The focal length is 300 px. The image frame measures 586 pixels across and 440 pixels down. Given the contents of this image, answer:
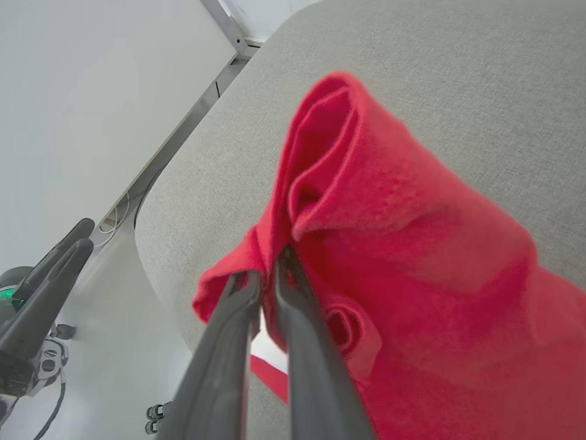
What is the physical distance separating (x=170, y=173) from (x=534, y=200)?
1.405 ft

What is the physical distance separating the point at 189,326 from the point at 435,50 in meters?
0.363

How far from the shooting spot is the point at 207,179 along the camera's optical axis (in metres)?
0.386

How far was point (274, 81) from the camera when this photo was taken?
39.9cm

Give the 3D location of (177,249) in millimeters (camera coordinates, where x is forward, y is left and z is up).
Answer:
(365, 142, -36)

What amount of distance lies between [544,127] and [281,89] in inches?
10.73

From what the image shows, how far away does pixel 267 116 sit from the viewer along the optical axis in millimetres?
369

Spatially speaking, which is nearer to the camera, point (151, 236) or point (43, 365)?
point (43, 365)

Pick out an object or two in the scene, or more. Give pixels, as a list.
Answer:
- red fabric [407, 245]

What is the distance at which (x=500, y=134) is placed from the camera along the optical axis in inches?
8.70

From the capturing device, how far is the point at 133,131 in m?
0.848

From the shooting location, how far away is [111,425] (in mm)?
661

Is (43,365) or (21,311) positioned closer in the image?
(21,311)

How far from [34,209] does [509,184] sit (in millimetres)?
1008

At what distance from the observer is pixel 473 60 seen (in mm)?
263

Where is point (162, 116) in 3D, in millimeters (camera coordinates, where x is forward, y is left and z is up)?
(901, 400, 318)

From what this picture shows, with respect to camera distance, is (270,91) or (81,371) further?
(81,371)

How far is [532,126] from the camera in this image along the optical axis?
213 millimetres
